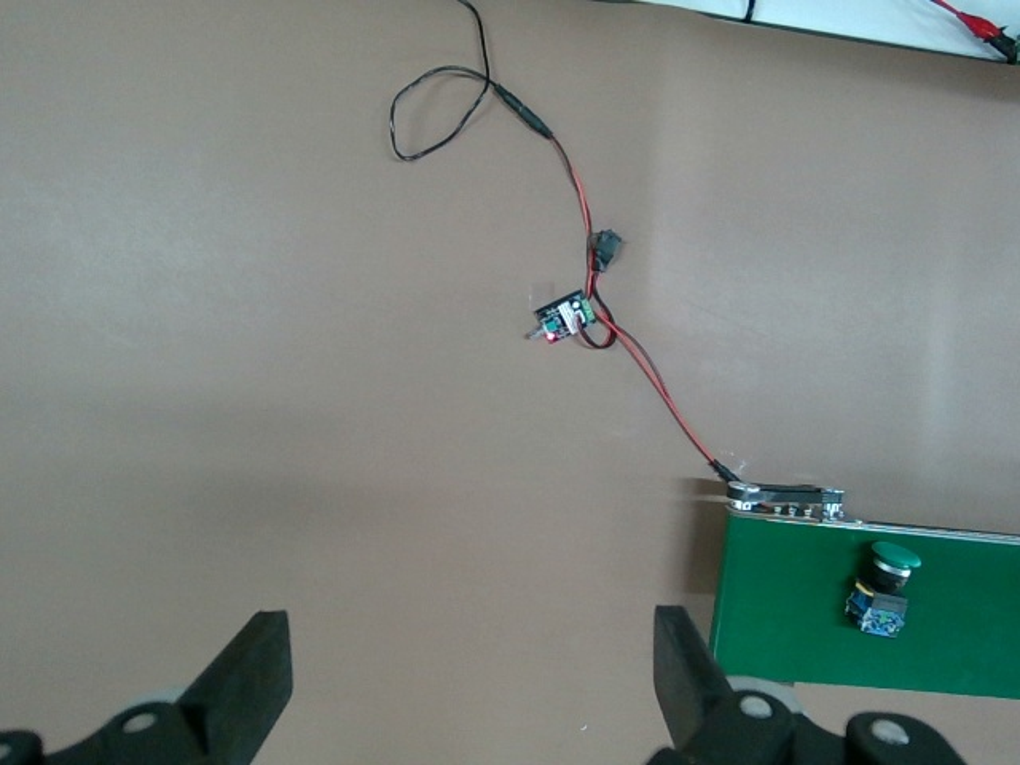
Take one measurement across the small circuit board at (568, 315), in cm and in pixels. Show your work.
Physical size ≈ 5.7 cm
Opposite edges: (536, 332), (590, 305)
Size in pixels = √((590 − 536)² + (332 − 305)²) = 60 px
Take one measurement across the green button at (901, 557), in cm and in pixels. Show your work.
Physical size ≈ 4.3 cm
Opposite edges: (871, 548), (920, 564)
Size in pixels = √((920 − 871)² + (564 − 548)²) = 52 px
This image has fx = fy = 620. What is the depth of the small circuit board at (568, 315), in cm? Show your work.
Distance = focal length × physical size ÷ size in pixels = 620 × 5.7 ÷ 60 = 58.9 cm
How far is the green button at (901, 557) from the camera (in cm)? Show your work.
Distance = focal length × physical size ÷ size in pixels = 620 × 4.3 ÷ 52 = 51.3 cm
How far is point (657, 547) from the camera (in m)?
0.619
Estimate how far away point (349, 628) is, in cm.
61.0
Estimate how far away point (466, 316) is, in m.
0.591
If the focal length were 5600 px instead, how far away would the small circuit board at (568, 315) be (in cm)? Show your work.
Distance = focal length × physical size ÷ size in pixels = 5600 × 5.7 ÷ 60 = 532.0 cm
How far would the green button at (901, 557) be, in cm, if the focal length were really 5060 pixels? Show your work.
Distance = focal length × physical size ÷ size in pixels = 5060 × 4.3 ÷ 52 = 418.4 cm
